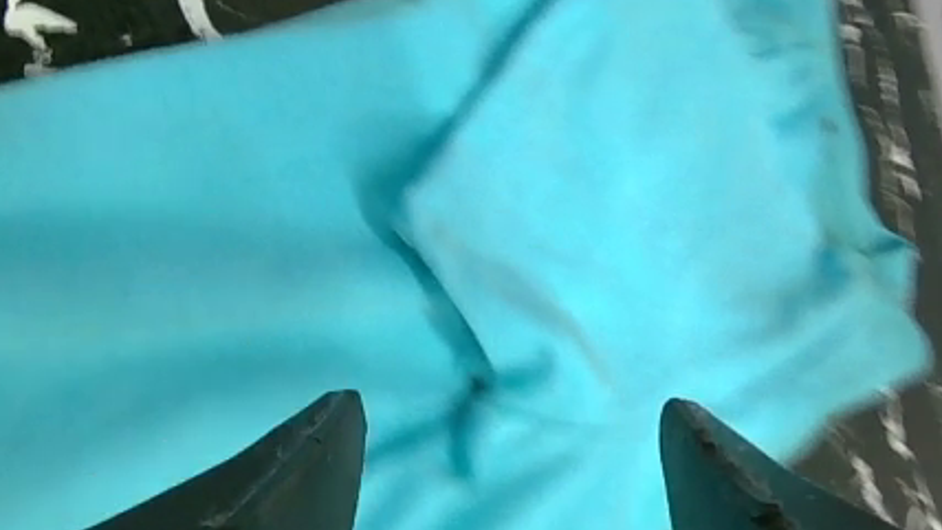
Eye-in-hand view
- claw tip to the blue cloth at (531, 192) distance: 119 mm
